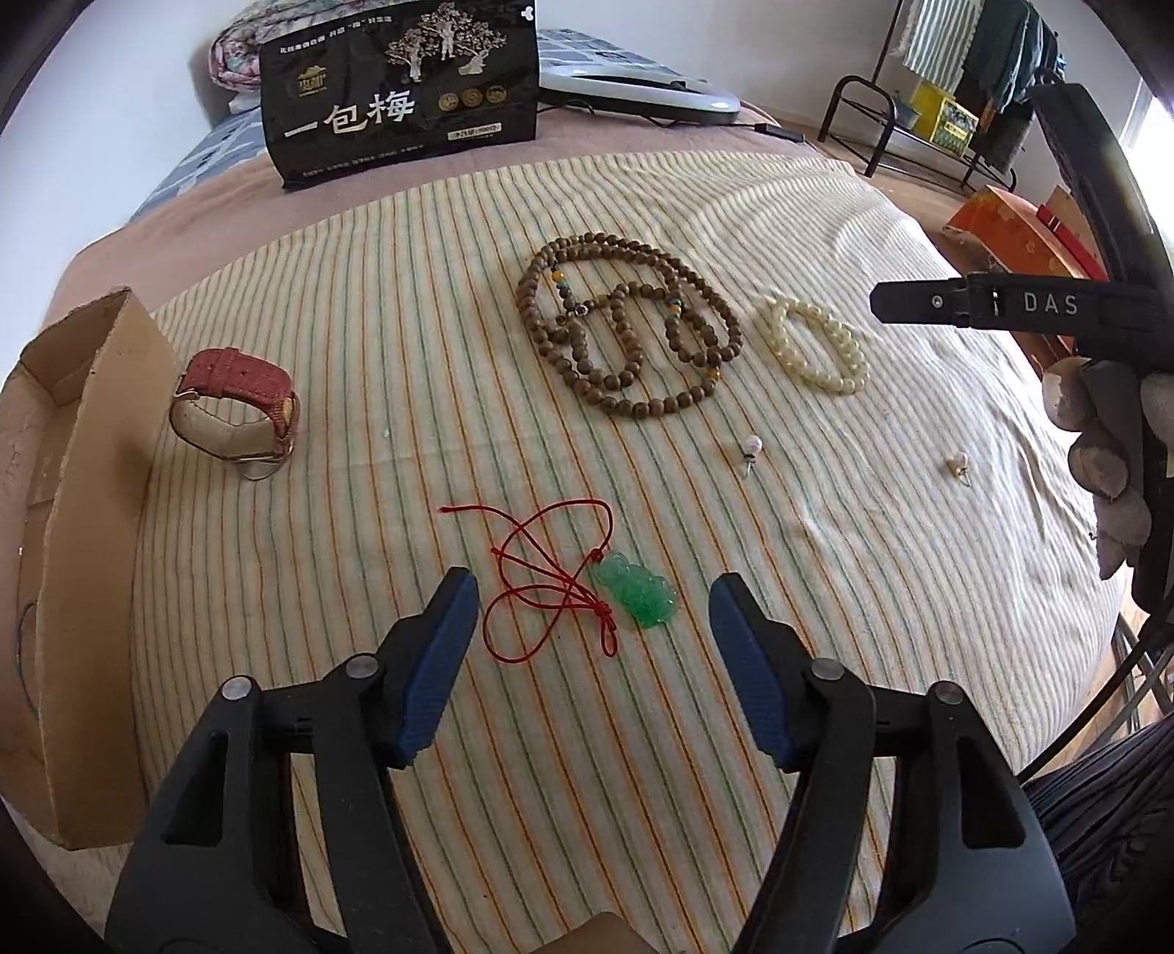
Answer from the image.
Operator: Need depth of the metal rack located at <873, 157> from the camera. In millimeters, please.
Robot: About 1189 millimeters from the camera.
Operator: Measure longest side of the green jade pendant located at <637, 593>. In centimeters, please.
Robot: Approximately 3.1 centimeters.
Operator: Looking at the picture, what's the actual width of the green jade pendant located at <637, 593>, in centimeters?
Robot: That'd be about 1.6 centimeters.
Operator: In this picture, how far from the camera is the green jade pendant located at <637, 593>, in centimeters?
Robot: That's 14.6 centimeters.
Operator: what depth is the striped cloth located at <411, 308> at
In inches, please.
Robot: 7.9 inches, roughly.
